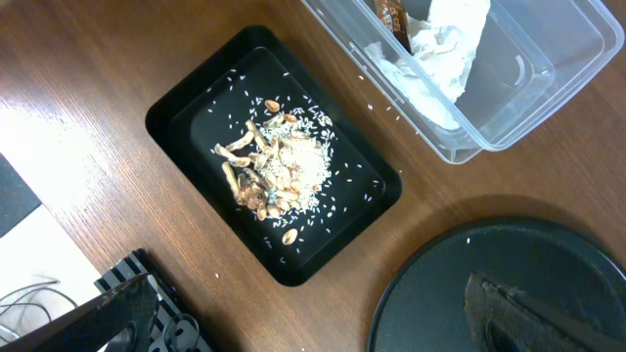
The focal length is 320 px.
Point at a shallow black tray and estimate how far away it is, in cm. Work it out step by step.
Position in the image: (197, 117)
Endpoints: (198, 67), (349, 242)
Span in pixels = sqrt((349 - 198)**2 + (242 - 67)**2) = 231 px
Real span ~ 27.7 cm
Depth = focal length * real span / span in pixels = 320 * 27.7 / 231 = 38.4 cm
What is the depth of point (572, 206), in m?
0.41
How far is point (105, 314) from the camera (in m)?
0.07
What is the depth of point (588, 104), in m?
0.42
